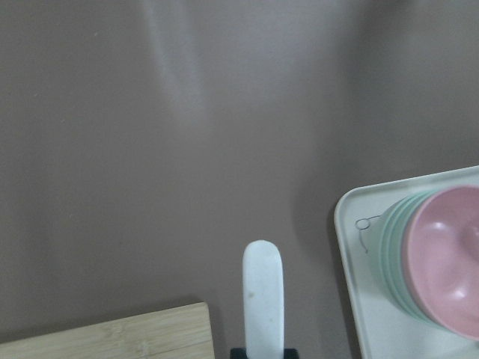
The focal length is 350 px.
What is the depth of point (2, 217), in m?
0.320
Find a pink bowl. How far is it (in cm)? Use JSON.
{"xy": [441, 235], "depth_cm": 35.5}
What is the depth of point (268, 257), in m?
0.142
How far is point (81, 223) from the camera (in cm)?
33.5
